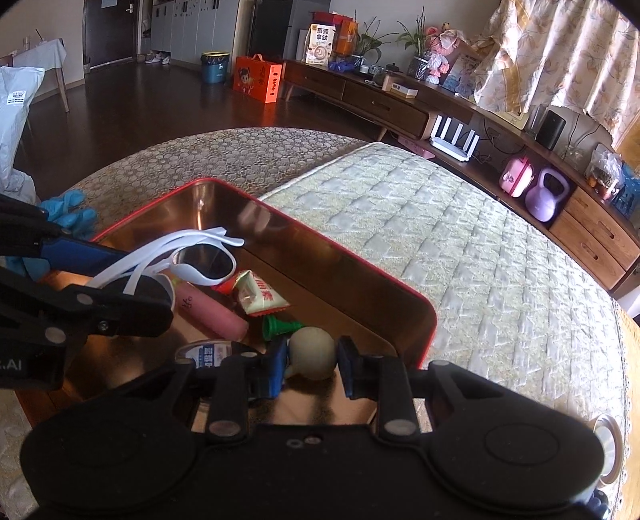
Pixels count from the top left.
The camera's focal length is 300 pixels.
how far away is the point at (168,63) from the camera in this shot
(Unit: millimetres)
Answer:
2816 mm
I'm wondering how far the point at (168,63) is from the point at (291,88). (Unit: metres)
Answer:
2.396 m
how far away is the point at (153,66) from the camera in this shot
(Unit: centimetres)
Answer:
278.0 cm
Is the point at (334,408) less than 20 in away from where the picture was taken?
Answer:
yes
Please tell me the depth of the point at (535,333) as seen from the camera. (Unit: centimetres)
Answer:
23.5 cm
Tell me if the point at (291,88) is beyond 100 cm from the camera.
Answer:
yes
